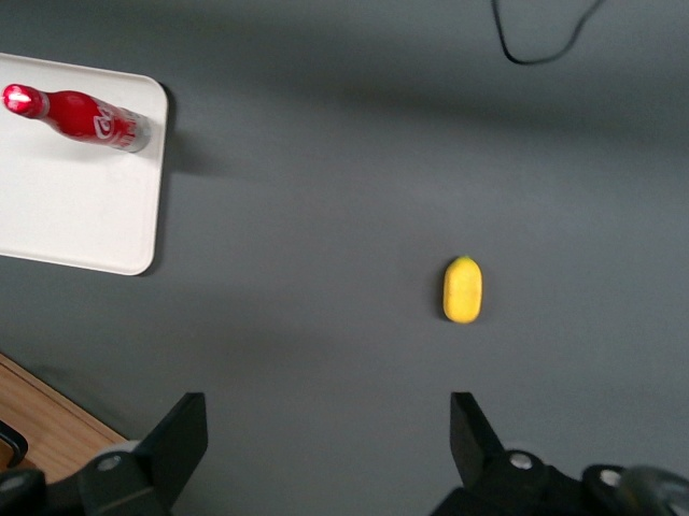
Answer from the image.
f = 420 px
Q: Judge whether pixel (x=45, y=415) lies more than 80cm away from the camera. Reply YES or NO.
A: NO
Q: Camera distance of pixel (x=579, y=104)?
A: 53.4cm
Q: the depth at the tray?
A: 56.8cm
